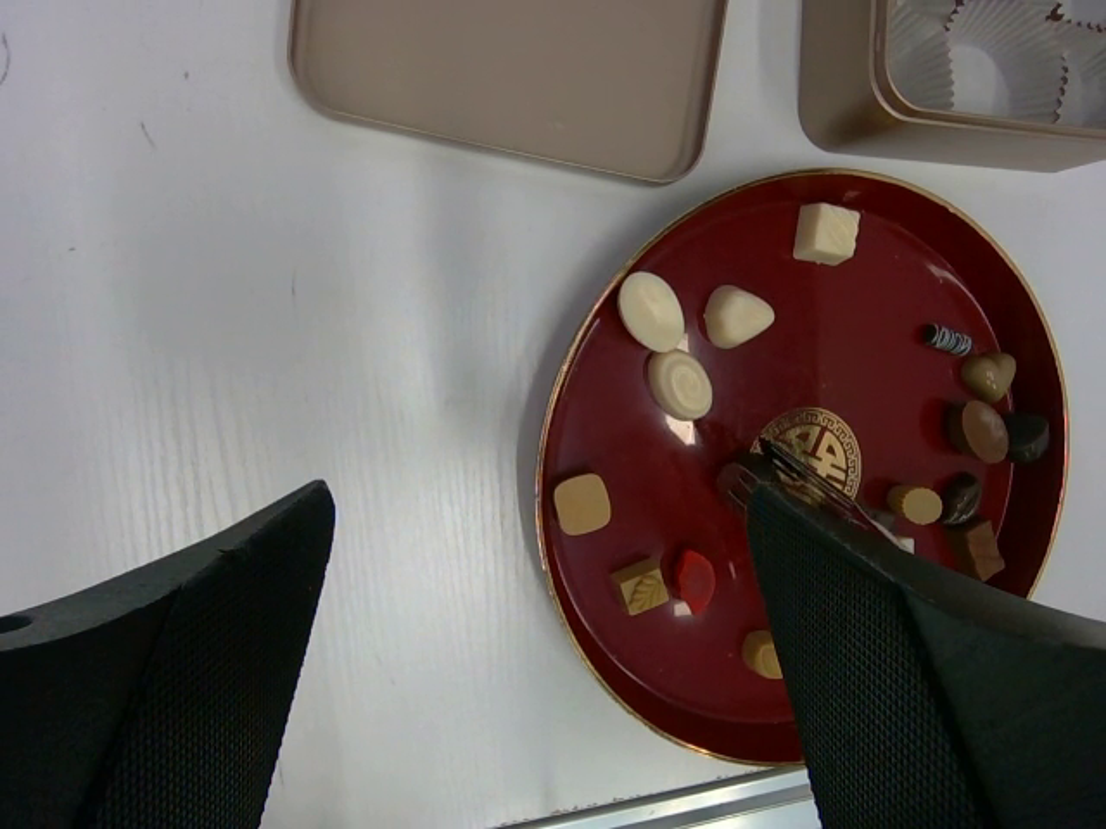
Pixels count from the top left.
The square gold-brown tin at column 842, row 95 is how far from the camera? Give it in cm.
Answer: Approx. 30.7 centimeters
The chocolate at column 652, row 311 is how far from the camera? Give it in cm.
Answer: Approx. 31.1 centimeters
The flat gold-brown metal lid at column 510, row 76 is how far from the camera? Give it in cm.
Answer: Approx. 30.1 centimeters
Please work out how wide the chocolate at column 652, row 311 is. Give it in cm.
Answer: Approx. 2.9 centimeters
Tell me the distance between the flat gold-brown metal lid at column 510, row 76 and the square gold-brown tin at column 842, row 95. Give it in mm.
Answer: Approx. 151 millimeters
